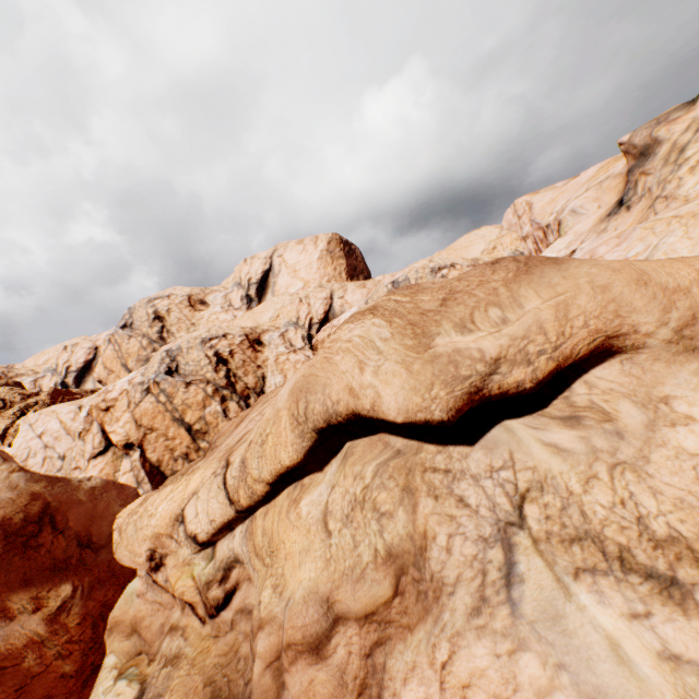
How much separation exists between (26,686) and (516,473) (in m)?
21.5

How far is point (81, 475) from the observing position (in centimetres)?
3962

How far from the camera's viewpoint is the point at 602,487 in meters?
6.43

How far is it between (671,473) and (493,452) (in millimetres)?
2971

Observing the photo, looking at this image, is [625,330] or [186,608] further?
[186,608]

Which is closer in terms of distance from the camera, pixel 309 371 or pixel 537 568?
pixel 537 568

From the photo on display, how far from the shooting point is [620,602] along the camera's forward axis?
5039 mm

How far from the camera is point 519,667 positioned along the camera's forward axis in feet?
16.3

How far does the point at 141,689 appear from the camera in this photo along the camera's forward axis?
11633 millimetres

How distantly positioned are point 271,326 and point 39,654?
1483 inches

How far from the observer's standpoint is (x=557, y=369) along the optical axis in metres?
7.31

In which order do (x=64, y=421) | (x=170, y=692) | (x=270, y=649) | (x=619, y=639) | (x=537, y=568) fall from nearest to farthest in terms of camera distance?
(x=619, y=639), (x=537, y=568), (x=270, y=649), (x=170, y=692), (x=64, y=421)

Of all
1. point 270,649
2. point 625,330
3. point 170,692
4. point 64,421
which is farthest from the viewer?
point 64,421

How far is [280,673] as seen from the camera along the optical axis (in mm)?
8594

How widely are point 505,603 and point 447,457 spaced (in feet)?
10.4

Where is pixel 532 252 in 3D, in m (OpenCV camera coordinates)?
(24.16, -12.77, 46.16)

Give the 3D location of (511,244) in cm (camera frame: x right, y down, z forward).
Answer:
(2280, -1481, 4912)

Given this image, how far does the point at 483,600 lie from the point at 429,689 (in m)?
1.81

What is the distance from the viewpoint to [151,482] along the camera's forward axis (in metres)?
37.3

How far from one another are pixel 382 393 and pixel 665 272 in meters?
6.40

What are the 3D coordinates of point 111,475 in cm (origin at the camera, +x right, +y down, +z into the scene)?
(-2676, 1421, 3938)

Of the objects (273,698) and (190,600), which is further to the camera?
(190,600)

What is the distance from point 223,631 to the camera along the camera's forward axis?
1105 centimetres
